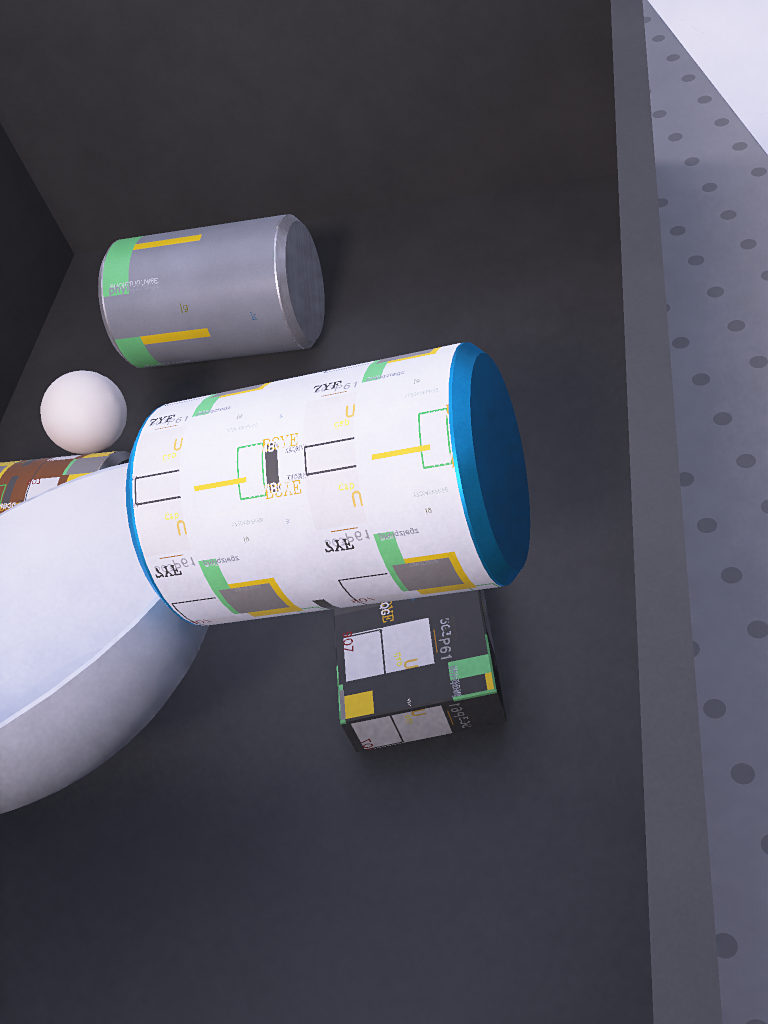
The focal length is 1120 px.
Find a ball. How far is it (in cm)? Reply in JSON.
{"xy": [83, 412], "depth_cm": 51.6}
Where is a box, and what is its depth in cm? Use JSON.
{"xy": [416, 669], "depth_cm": 45.6}
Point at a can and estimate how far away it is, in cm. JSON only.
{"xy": [213, 292], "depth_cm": 59.9}
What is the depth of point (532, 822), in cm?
43.0
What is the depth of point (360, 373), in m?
0.329
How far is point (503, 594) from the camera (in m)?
0.501
